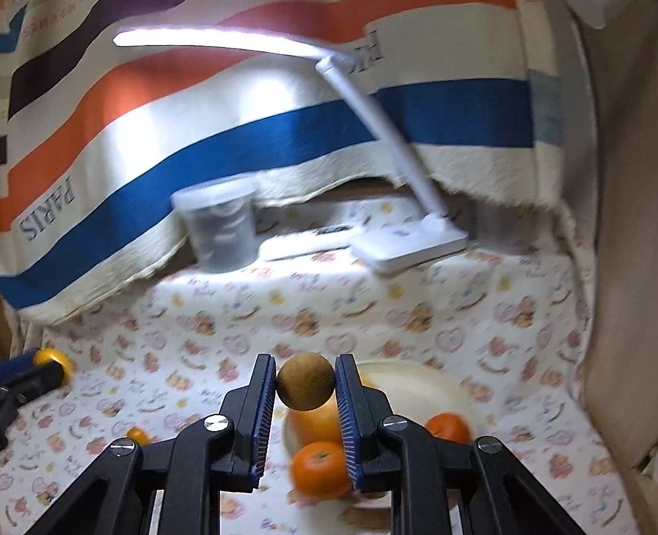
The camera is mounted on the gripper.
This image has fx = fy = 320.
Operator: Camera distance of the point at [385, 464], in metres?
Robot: 0.067
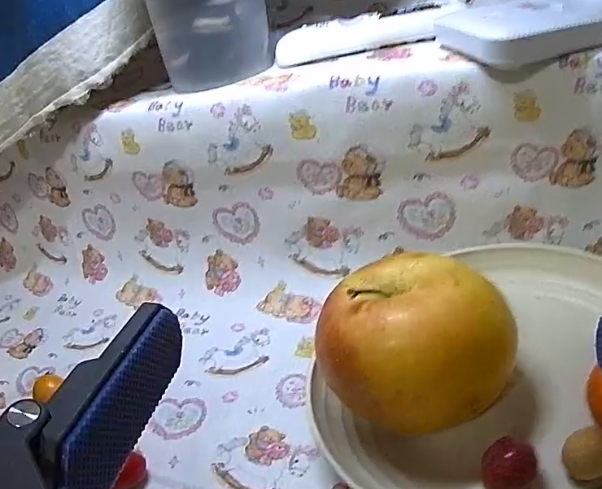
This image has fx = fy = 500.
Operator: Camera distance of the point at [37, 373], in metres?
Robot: 0.328
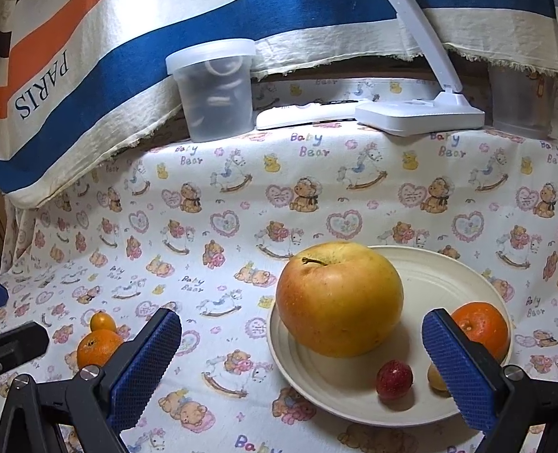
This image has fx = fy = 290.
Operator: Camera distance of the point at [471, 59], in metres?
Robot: 0.194
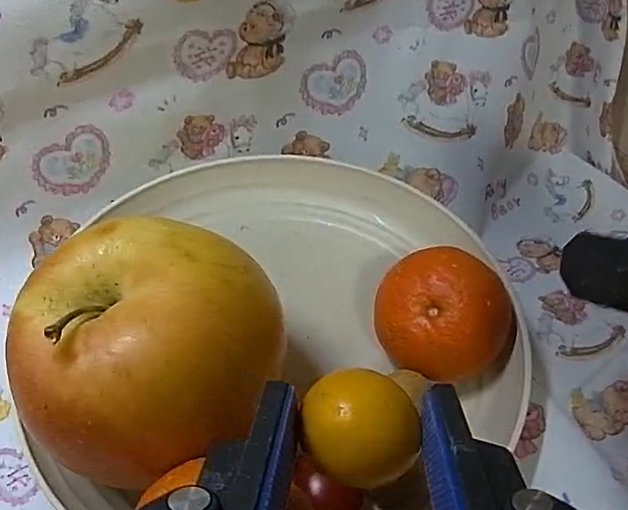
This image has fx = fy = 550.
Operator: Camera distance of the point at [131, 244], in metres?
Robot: 0.152
